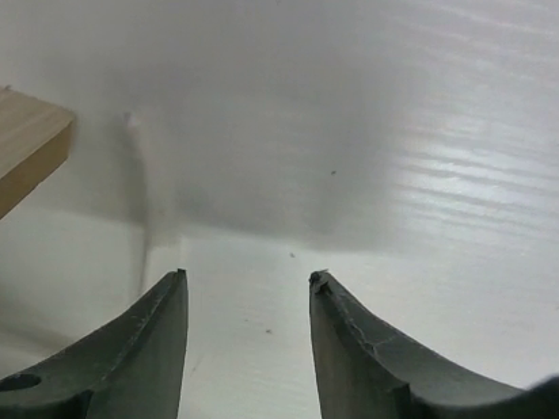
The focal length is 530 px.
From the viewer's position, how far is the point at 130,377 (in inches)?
3.08

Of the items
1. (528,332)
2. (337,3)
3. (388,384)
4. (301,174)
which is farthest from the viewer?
(528,332)

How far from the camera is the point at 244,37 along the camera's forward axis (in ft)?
0.43

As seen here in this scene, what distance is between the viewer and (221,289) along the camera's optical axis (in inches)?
6.72

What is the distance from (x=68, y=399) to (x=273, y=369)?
0.440ft

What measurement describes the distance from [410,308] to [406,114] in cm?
6.4

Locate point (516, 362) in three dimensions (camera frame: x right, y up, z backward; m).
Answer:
(0.078, -0.050, -0.175)

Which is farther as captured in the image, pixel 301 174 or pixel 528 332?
pixel 528 332

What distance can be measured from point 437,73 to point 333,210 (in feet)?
0.15

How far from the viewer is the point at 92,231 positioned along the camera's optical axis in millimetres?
164

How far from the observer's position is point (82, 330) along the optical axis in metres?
0.18

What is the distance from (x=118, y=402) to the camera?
0.07m

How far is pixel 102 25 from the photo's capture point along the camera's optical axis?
0.13 m

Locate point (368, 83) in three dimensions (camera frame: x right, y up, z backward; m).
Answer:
(0.022, 0.032, -0.135)

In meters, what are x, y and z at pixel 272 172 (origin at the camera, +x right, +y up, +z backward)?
(-0.002, 0.010, -0.149)

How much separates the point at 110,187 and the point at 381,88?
82mm

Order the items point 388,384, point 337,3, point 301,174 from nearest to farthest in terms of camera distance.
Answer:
point 388,384, point 337,3, point 301,174

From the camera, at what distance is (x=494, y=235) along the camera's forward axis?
0.15 meters

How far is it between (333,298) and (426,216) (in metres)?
0.05

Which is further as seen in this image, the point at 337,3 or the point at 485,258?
the point at 485,258

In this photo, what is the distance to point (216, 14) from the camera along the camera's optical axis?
13.0 centimetres

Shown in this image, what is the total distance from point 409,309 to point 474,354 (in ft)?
0.10

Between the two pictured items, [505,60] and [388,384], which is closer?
[388,384]
